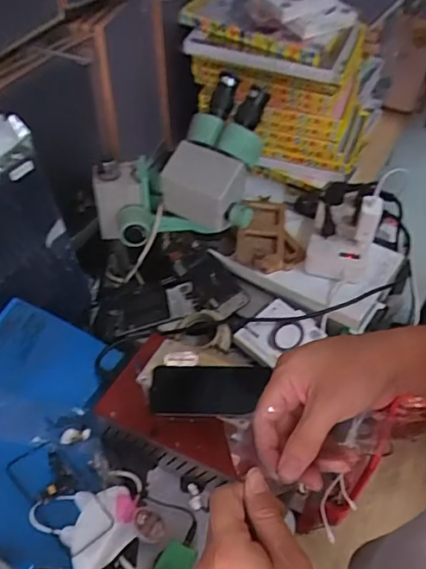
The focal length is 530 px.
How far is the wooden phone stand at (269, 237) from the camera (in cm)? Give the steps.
Endpoints: (269, 201), (269, 273)
True span ≈ 12.6 cm
Apparent span = 273 - 201 = 72 px
Depth = focal length · true span / apparent span = 530 · 12.6 / 72 = 92.8 cm
